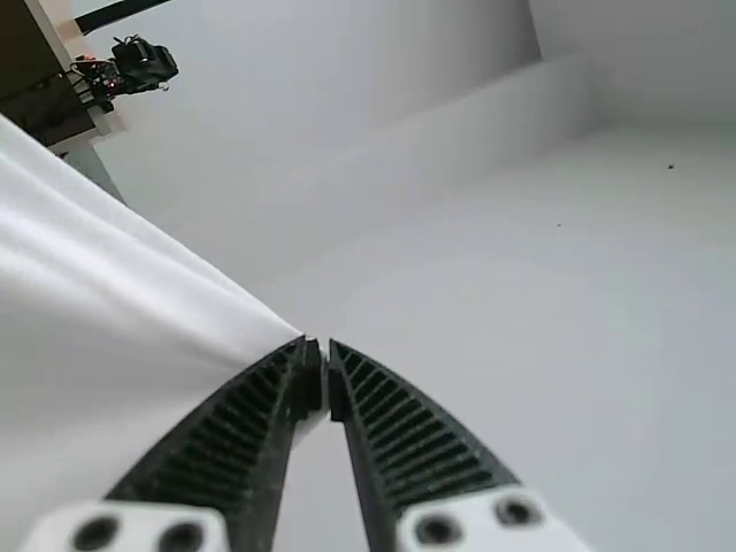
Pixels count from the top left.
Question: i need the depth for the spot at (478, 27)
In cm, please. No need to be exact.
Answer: In this image, the depth of the spot at (478, 27) is roughly 107 centimeters.

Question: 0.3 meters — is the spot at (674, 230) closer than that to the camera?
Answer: No

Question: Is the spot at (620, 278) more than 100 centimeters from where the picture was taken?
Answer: No

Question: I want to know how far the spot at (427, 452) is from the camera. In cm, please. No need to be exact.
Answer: The range from the camera to the spot at (427, 452) is 9 centimeters.

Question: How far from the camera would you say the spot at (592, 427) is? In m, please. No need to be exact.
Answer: Measured from the camera, the spot at (592, 427) is 0.36 meters away.

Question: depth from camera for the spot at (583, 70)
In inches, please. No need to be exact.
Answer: The spot at (583, 70) lies at roughly 38 inches from the camera.

